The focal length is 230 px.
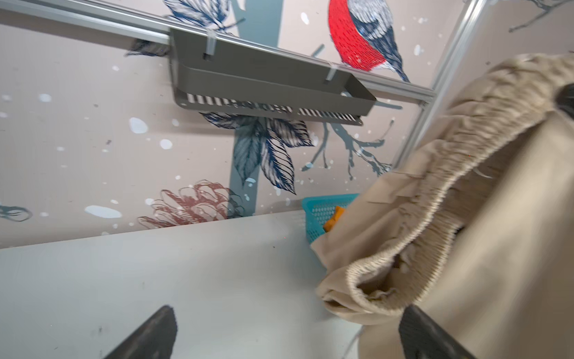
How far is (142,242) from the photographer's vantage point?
532 millimetres

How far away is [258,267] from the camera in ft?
1.811

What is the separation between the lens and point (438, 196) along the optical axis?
196 mm

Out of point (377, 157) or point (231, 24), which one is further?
point (377, 157)

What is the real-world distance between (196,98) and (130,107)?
0.198m

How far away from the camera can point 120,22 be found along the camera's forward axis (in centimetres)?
35.8

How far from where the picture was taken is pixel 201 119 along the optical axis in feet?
1.723

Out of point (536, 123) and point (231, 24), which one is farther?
point (231, 24)

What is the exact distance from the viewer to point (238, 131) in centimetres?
57.9

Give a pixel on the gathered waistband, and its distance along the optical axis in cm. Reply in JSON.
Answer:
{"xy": [441, 181], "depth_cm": 19.8}

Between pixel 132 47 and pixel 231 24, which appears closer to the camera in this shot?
pixel 132 47

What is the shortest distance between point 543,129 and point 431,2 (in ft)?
2.176

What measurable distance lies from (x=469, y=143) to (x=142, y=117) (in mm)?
528

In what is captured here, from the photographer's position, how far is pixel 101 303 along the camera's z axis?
40.7 centimetres

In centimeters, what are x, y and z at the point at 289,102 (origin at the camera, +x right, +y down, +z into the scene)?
(0.5, -12.7, 41.3)

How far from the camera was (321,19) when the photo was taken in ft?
1.773

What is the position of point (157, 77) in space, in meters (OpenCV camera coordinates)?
(-0.247, -0.184, 0.449)

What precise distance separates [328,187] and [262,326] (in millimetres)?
494
